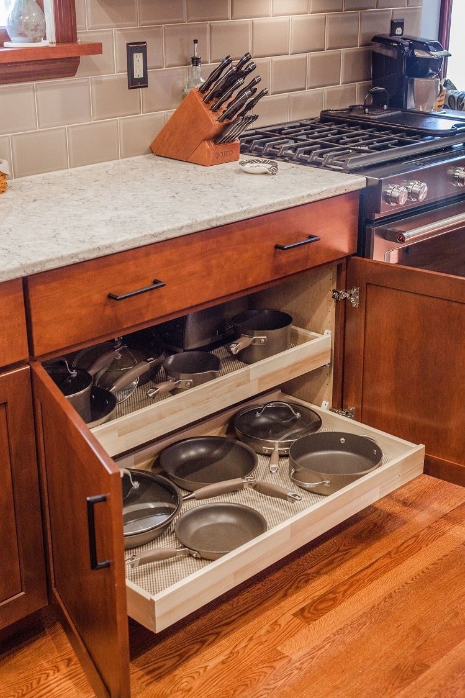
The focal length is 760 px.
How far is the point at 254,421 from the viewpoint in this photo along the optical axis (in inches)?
85.0

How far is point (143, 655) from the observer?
1.67 m

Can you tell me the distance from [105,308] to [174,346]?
63 cm

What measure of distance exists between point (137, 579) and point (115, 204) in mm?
840

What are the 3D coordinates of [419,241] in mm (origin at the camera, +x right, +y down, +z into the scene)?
(533, -305, 2148)

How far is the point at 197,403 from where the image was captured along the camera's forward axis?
1.83 metres

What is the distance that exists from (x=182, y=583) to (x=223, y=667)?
32 cm

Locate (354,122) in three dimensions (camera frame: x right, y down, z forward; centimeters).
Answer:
(42, -79, 263)

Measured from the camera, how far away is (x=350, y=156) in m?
2.11

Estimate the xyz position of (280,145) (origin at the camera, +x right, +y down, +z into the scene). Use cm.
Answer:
(15, -62, 230)

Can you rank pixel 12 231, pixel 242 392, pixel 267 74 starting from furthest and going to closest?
1. pixel 267 74
2. pixel 242 392
3. pixel 12 231

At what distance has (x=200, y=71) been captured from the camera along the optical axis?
230 cm

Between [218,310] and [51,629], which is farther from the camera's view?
[218,310]

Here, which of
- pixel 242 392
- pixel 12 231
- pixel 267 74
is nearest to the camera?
pixel 12 231

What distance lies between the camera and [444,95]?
2.89 m

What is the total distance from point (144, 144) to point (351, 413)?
1018 millimetres

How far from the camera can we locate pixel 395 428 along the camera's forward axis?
2.08m

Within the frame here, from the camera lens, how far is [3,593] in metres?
1.55

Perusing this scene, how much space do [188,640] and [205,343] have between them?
84cm

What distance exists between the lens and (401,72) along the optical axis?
2.82 m

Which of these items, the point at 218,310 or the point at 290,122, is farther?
the point at 290,122

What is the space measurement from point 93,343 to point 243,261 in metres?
0.44
